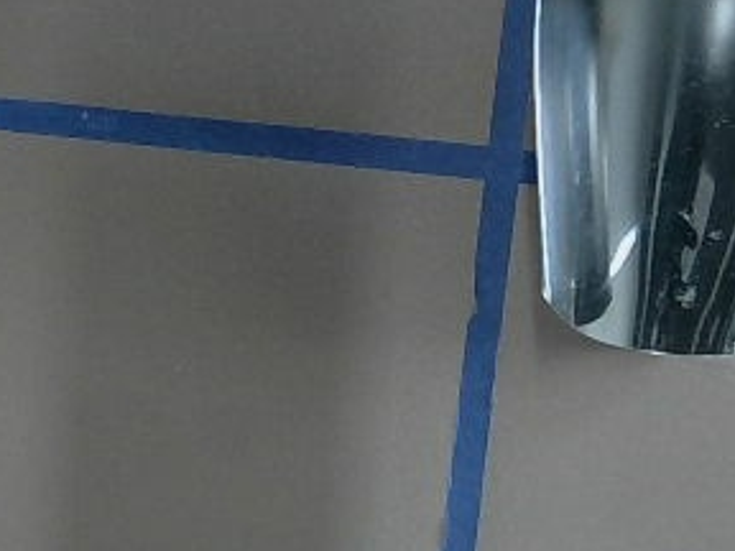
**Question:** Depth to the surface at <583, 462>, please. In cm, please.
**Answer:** From where the picture was taken, the surface at <583, 462> is about 34.7 centimeters away.

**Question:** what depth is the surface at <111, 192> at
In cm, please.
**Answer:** Along the camera's viewing axis, the surface at <111, 192> is 35.6 centimeters out.

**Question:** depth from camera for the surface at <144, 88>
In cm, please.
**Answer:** The distance from the camera to the surface at <144, 88> is 35.3 centimeters.

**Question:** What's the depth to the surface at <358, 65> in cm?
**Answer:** The camera is separated from the surface at <358, 65> by 34.6 centimeters.

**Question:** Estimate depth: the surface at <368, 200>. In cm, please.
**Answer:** The surface at <368, 200> is at a depth of 34.8 centimeters.

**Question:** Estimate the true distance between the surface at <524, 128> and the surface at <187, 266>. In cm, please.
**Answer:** Straight-line distance, the surface at <524, 128> to the surface at <187, 266>: 10.8 centimeters.

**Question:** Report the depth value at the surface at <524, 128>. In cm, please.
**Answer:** The range from the camera to the surface at <524, 128> is 34.3 centimeters.

